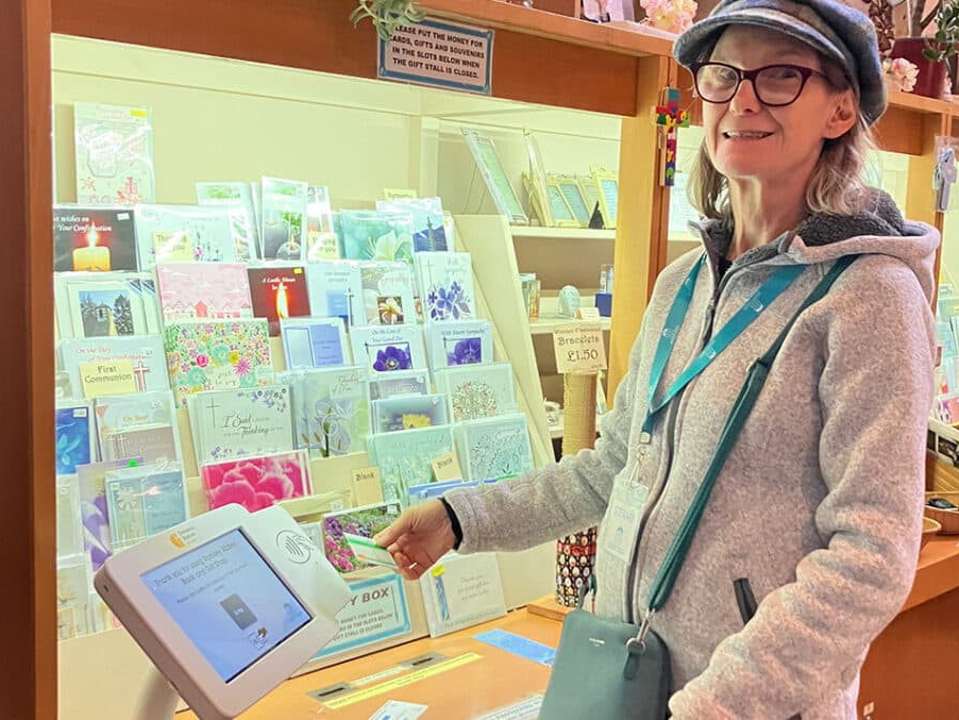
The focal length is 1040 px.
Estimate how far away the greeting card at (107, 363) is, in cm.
189.1
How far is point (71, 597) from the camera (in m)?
1.695
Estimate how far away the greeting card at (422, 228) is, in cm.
249.0
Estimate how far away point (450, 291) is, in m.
2.471
